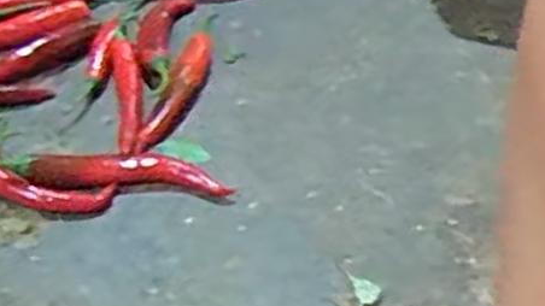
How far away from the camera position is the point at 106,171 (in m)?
0.65

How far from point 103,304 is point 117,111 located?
190 mm

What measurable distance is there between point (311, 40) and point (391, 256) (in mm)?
265

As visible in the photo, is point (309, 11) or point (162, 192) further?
point (309, 11)

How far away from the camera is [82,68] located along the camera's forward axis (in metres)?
0.76

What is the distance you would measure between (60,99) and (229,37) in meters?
0.16

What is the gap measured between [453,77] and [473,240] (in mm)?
202

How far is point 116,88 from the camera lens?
73.5cm

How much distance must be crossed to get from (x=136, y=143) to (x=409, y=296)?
22.1 centimetres

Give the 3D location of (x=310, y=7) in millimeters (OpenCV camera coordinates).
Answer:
(35, -135, 880)

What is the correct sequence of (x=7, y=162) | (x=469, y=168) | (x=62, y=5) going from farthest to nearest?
(x=62, y=5) > (x=469, y=168) > (x=7, y=162)

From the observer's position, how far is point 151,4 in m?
0.83

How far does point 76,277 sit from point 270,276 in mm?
121

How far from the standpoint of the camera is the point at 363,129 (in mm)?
730

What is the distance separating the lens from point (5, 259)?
59.7 centimetres

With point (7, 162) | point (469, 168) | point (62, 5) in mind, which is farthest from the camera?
point (62, 5)

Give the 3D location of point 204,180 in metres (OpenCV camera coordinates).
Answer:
(-0.048, 0.019, 0.663)

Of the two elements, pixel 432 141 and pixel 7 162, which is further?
pixel 432 141

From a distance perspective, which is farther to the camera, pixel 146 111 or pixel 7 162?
pixel 146 111

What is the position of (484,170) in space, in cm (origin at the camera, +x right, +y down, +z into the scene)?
(15.5, 1.3, 70.4)

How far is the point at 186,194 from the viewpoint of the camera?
2.138 ft

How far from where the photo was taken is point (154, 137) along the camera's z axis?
0.69m

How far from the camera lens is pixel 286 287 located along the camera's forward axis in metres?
0.60
